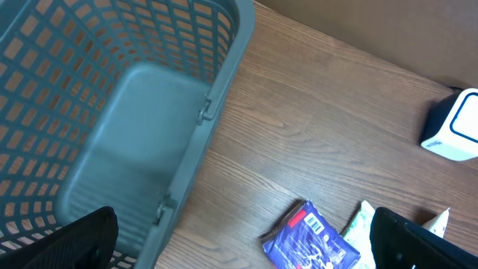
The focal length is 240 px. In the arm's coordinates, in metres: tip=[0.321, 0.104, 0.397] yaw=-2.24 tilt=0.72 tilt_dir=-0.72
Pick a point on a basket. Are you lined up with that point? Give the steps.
Basket: pixel (223, 82)
Going straight down, the gripper lands at: (230, 204)
Gap right in the picture ≈ -0.011 m
Gap up in the picture ≈ 0.122 m
Picture right, in the arm's axes = (cos(yaw), sin(yaw)) = (cos(-2.24), sin(-2.24)) = (-0.620, -0.784)
Picture up, in the arm's axes = (-sin(yaw), cos(yaw)) = (0.784, -0.620)
Move = gap right × picture right + gap up × picture up = -0.011 × (-0.620, -0.784) + 0.122 × (0.784, -0.620) = (0.102, -0.067) m
New position = tip + move = (0.321, 0.104) + (0.102, -0.067) = (0.423, 0.037) m
Length of the move = √(0.102² + (-0.067)²) = 0.122 m
Lined up (within 0.02 m)? 0.122 ≥ 0.02, so no
